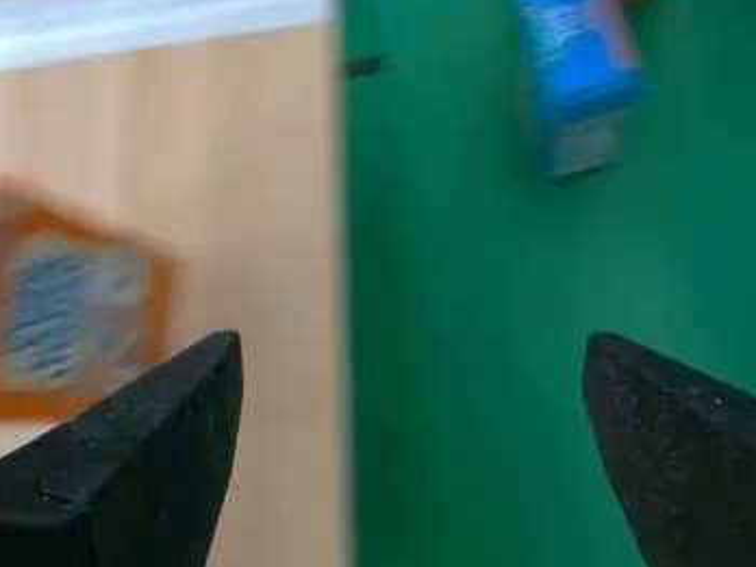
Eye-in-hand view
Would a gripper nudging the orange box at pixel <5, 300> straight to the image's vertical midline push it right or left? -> right
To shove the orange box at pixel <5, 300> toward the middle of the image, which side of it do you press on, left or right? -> left
